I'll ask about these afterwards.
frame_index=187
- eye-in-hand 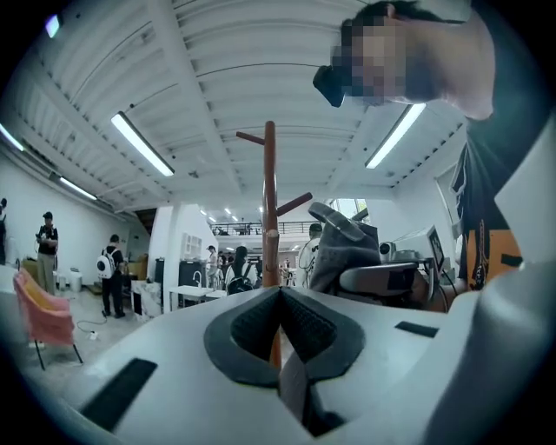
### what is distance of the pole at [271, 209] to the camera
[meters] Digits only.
0.30

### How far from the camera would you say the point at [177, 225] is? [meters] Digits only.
2.67

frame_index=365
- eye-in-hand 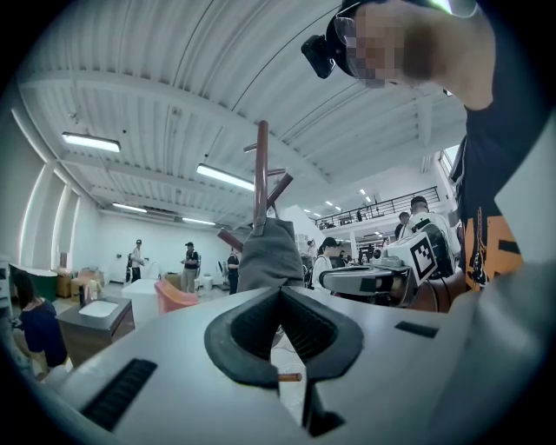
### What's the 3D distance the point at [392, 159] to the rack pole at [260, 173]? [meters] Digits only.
2.84

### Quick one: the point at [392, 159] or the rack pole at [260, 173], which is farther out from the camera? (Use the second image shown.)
point at [392, 159]

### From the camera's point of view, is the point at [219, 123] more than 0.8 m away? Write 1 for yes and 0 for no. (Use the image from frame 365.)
1

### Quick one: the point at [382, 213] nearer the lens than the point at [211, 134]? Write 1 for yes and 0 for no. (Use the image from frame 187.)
0

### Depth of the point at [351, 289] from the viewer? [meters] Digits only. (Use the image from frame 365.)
0.16

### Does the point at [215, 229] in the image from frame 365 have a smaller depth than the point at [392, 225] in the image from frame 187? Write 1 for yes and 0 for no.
0

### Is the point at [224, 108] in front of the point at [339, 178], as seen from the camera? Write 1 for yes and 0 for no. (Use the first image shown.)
1

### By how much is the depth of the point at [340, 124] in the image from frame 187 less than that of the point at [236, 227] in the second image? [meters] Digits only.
3.38

